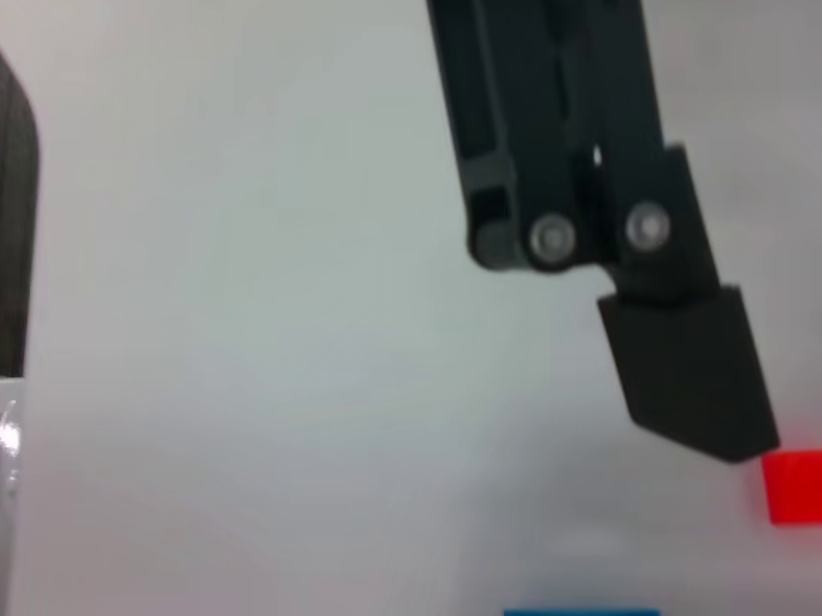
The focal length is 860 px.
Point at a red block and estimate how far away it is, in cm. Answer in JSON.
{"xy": [791, 473], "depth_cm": 18.9}
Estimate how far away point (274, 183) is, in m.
0.223
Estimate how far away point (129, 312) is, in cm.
21.7
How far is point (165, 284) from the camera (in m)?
0.218
